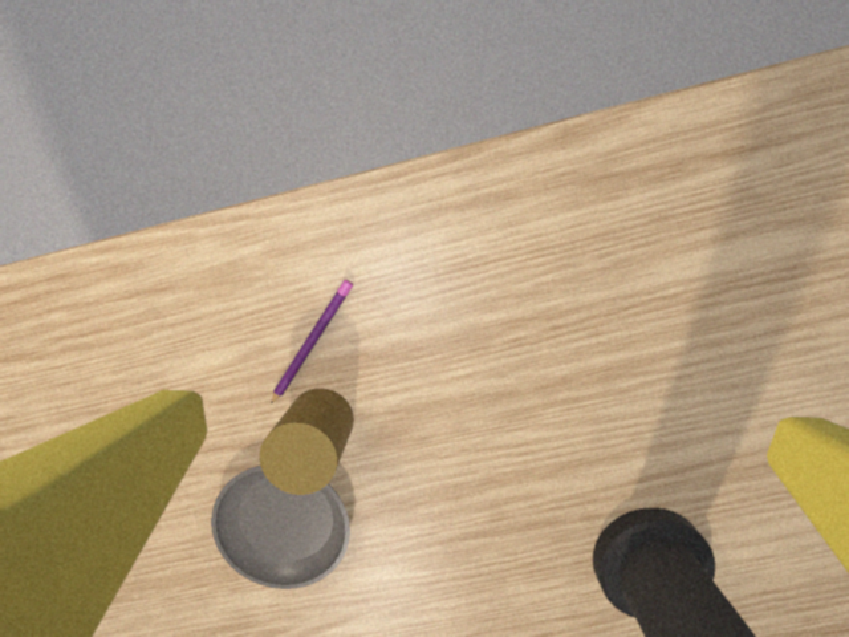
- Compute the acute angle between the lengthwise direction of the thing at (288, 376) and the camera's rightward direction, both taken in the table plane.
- 56°
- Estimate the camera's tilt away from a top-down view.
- 12°
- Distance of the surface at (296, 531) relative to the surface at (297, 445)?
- 12.5 cm
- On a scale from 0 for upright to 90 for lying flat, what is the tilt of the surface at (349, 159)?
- 90°
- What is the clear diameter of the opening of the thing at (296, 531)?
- 10.2 cm
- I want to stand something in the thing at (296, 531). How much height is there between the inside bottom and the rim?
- 1.3 cm
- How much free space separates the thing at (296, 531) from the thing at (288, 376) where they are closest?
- 4.5 cm
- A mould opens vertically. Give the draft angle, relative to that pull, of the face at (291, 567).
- 55°
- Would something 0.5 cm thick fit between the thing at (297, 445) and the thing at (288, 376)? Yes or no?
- Yes
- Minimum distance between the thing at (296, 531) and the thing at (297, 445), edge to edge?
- 1.0 cm
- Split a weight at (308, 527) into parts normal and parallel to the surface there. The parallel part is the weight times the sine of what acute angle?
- 0°
